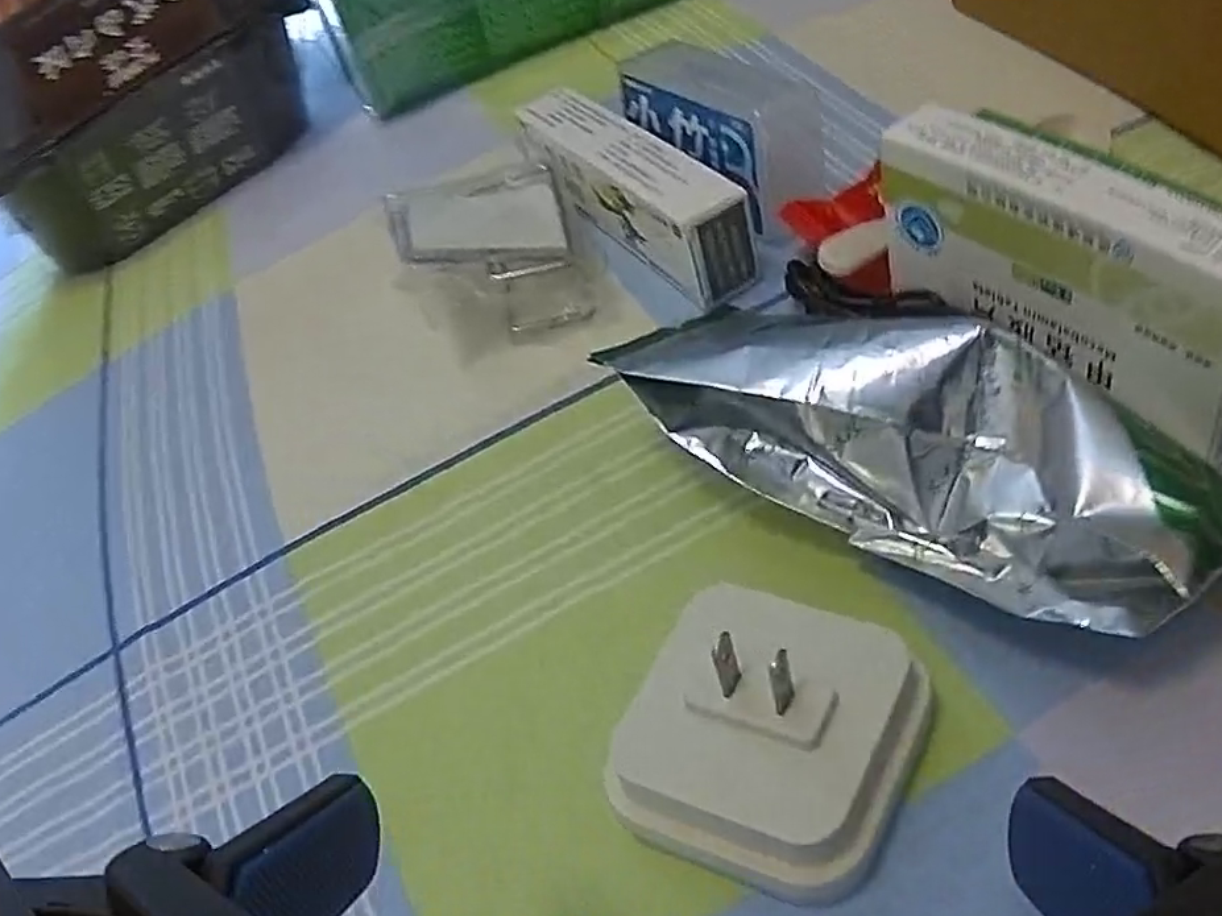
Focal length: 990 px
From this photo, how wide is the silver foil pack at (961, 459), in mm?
The silver foil pack at (961, 459): about 65 mm.
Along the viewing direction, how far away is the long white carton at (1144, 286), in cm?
Its depth is about 22.7 cm.
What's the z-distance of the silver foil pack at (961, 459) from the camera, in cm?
Somewhere near 23.4 cm.
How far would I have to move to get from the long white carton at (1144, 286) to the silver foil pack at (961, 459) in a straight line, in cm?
Around 6.7 cm, point to point.
